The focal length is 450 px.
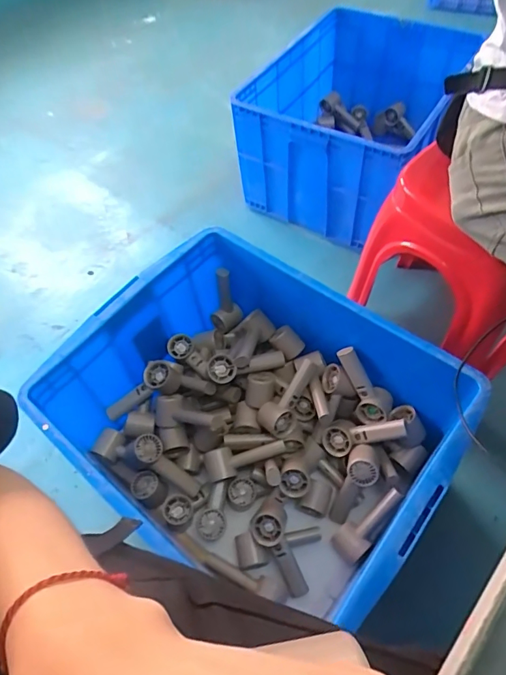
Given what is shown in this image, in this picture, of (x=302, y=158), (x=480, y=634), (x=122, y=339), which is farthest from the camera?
(x=302, y=158)

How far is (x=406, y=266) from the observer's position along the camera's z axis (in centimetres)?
119.4

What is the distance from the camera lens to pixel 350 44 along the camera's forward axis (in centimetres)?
129.7

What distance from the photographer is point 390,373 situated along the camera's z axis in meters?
0.821

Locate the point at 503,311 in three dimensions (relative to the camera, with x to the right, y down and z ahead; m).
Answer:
(0.430, -0.045, 0.779)

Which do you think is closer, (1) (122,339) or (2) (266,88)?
(1) (122,339)

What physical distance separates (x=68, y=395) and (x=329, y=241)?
2.548 feet

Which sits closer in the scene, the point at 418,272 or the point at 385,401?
the point at 385,401

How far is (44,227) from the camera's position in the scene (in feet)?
4.703

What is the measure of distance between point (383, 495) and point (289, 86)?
105.6 cm

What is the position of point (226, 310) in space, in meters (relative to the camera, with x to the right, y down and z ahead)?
(-0.059, -0.061, 1.020)

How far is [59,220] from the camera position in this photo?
1415 millimetres

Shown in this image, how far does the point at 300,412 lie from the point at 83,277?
75.0 cm

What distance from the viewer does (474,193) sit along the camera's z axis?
632 millimetres

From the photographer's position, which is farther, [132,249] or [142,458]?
[132,249]

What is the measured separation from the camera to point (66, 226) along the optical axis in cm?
140.6

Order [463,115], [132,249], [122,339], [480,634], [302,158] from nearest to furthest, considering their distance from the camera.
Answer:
1. [480,634]
2. [463,115]
3. [122,339]
4. [302,158]
5. [132,249]

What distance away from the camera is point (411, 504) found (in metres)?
0.589

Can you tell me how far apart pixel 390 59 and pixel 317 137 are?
1.706 feet

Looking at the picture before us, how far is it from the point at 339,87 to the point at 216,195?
0.503 m

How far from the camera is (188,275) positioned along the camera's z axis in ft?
2.922

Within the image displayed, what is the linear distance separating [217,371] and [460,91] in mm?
592

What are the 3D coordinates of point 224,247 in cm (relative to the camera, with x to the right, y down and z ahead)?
(-5.5, -17.6, 88.7)
